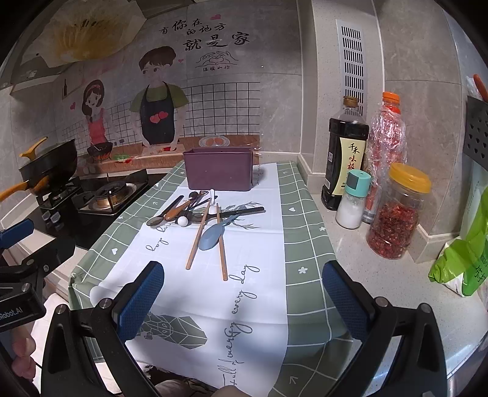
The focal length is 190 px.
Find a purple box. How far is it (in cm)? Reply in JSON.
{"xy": [219, 169], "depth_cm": 48.8}
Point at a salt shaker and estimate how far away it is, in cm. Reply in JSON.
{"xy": [354, 200], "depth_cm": 32.8}
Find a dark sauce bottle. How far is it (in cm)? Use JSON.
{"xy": [345, 156], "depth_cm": 34.8}
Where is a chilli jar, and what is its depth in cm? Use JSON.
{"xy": [396, 214], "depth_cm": 23.9}
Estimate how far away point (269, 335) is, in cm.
17.2
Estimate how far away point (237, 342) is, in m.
0.169
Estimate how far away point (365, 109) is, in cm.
36.1
